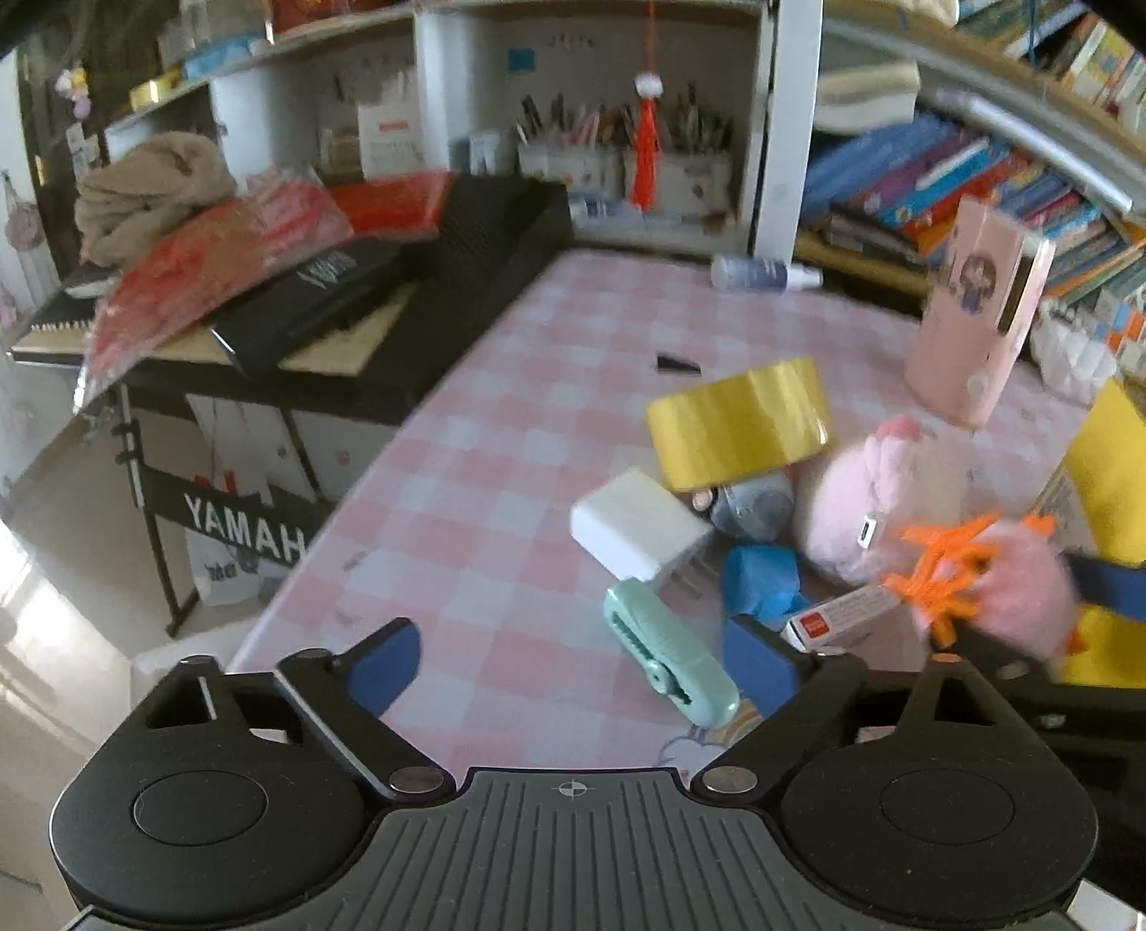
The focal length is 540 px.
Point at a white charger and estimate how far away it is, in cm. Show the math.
Pixel: (637, 534)
Endpoints: (591, 492), (682, 567)
Span in pixels = sqrt((682 - 591)^2 + (567 - 492)^2) = 118 px
True span ≈ 5.3 cm
Distance from the camera = focal length * true span / span in pixels = 540 * 5.3 / 118 = 24.3 cm
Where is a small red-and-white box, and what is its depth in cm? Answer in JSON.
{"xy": [842, 615], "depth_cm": 19.2}
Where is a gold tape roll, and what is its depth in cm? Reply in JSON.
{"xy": [741, 423], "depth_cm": 21.7}
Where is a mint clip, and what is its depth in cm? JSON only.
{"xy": [670, 656], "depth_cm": 18.9}
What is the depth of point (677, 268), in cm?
50.7
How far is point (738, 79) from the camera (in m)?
0.54
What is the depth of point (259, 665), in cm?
20.0
